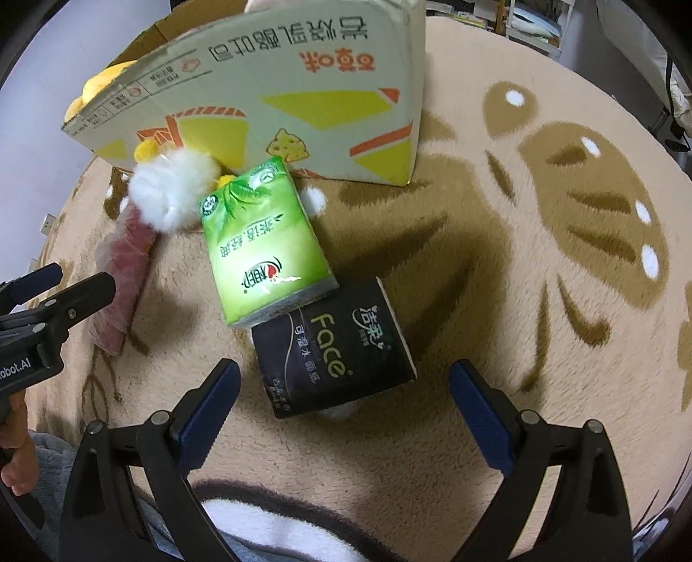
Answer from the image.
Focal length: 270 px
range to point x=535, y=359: 4.2 inches
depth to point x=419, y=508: 3.9 inches
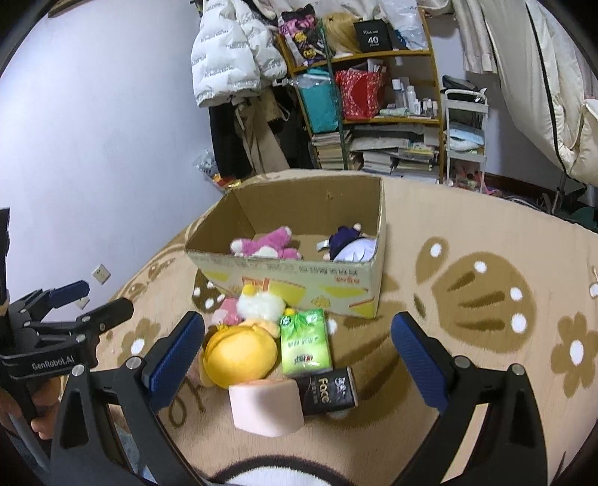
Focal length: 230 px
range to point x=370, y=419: 7.1 inches
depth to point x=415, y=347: 3.2 inches
